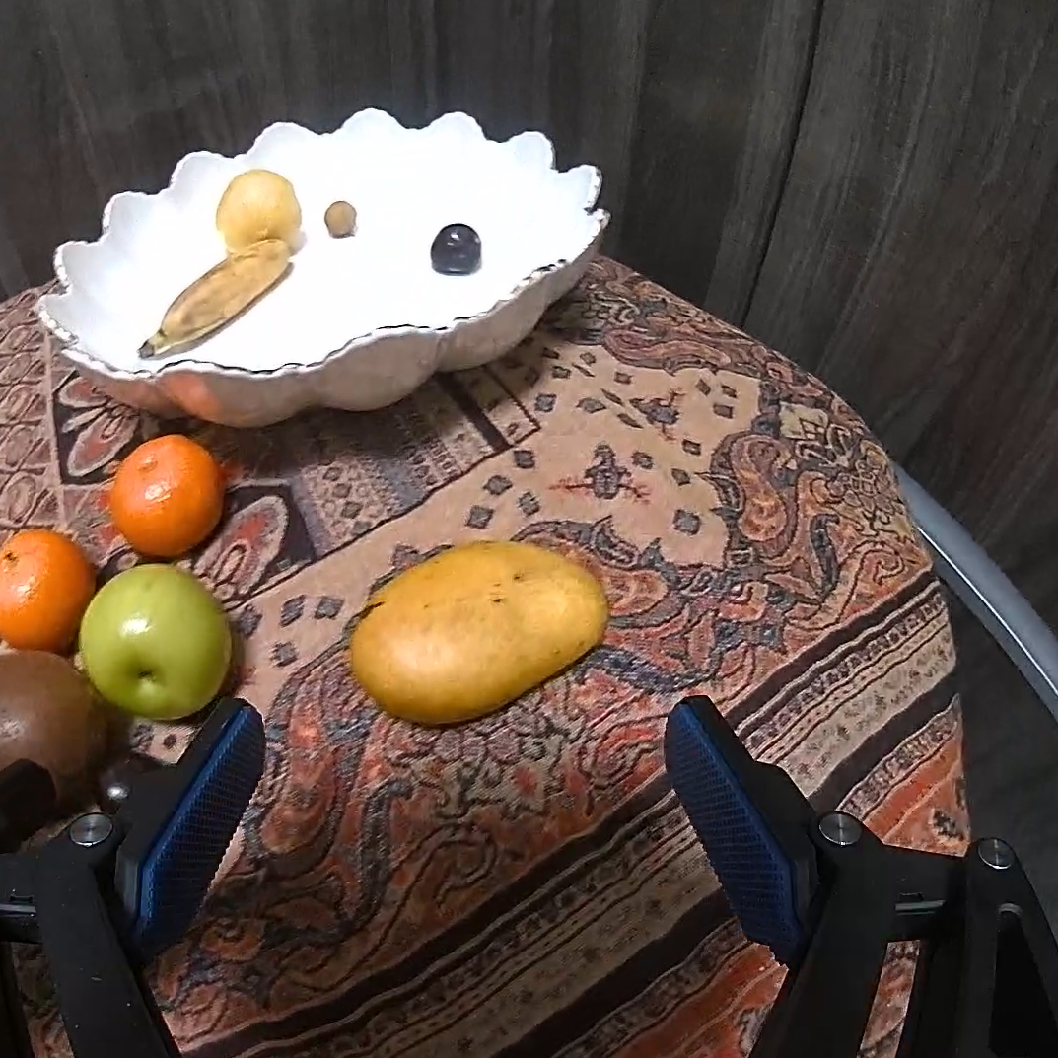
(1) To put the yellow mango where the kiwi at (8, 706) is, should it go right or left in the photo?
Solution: left
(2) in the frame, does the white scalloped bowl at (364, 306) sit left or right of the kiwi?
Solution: right
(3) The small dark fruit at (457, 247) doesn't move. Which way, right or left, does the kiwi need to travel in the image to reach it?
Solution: right
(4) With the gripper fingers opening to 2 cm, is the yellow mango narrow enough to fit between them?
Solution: no
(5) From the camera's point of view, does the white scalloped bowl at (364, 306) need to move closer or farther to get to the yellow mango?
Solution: closer
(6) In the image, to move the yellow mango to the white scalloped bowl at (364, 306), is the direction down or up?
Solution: up
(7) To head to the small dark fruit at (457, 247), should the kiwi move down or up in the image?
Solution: up
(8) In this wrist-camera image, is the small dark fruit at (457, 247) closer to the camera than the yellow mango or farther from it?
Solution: farther
